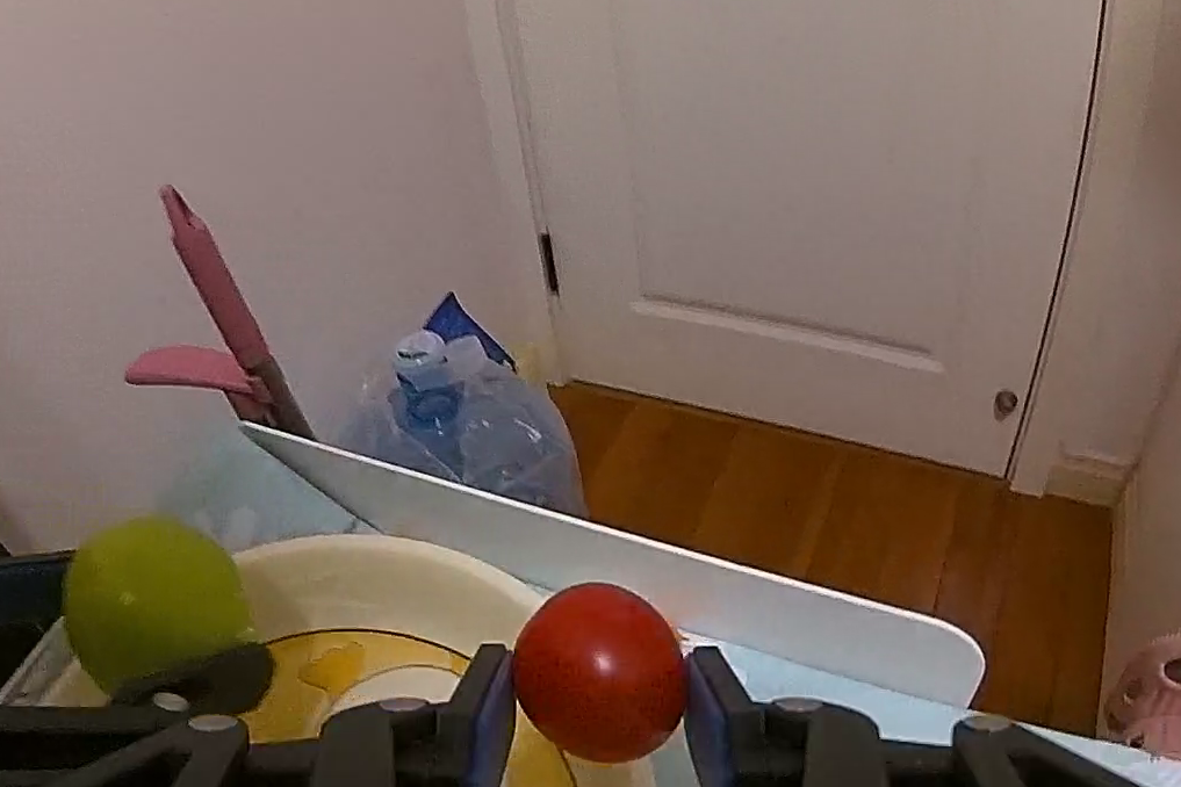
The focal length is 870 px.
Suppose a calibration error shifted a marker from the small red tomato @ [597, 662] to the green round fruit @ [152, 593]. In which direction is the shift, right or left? left
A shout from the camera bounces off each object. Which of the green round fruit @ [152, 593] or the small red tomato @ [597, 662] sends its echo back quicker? the small red tomato
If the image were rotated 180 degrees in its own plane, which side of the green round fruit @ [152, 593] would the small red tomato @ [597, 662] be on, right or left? left
